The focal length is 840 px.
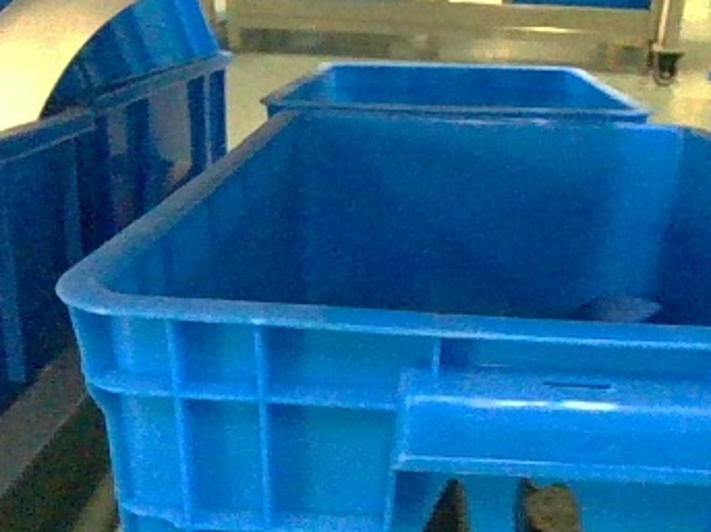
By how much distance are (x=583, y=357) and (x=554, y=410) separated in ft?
0.059

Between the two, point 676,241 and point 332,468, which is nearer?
point 332,468

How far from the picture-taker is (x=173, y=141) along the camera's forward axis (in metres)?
0.881

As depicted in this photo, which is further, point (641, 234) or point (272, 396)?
point (641, 234)

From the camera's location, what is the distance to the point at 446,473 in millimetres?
260

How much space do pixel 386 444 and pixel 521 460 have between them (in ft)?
0.140

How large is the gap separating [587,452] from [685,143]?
17.18 inches

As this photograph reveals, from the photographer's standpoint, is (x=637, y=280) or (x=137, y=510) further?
(x=637, y=280)

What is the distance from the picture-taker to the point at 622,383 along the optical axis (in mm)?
237

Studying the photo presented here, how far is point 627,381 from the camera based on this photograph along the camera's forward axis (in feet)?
0.778

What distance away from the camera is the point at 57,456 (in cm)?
44.7

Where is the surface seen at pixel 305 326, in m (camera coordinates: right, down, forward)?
(-0.014, 0.017, 0.236)

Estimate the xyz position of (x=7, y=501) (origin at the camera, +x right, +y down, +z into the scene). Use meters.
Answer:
(-0.166, 0.114, 0.404)

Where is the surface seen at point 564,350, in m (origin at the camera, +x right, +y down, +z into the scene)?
(0.060, 0.024, 0.235)

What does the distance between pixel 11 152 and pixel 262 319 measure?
1.102 feet

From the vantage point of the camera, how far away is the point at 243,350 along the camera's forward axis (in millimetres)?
248

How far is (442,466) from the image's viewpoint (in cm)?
23.7

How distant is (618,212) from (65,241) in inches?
15.99

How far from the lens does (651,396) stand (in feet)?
0.759

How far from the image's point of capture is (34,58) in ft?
1.940

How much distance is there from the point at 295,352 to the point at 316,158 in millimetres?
414
